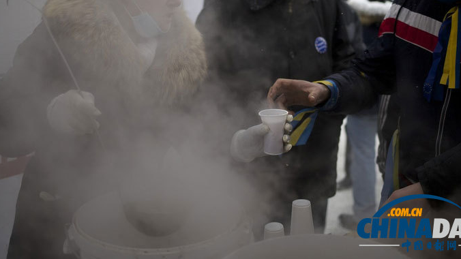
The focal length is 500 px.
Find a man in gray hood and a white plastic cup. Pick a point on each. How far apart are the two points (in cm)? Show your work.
Man in gray hood: pixel (273, 50), depth ≈ 180.3 cm
White plastic cup: pixel (275, 130), depth ≈ 128.2 cm
Offset across the image ≈ 23.5 cm
Depth offset = 180.3 - 128.2 = 52.1 cm
Total distance = √(offset across the image² + depth offset²) = √(23.5² + 52.1²) = 57.2 cm
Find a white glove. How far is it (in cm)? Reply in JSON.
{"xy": [256, 141], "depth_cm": 130.1}
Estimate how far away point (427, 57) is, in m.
1.278
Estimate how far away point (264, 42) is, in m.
1.810
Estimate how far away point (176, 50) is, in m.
1.502
